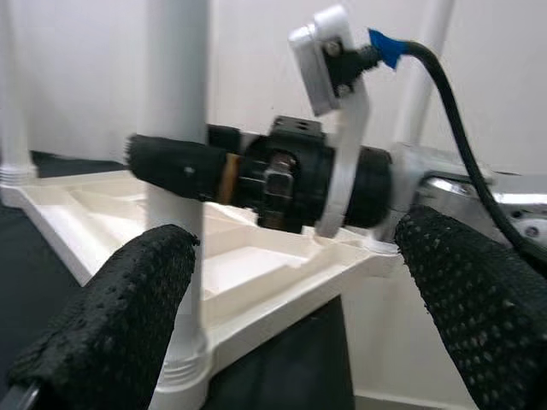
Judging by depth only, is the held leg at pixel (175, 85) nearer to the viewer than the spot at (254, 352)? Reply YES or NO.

YES

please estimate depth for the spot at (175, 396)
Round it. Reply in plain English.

The picture puts the spot at (175, 396) at a depth of 9in.

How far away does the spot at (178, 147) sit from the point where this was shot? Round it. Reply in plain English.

The camera sees the spot at (178, 147) at a depth of 7in.

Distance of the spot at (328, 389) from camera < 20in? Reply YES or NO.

YES

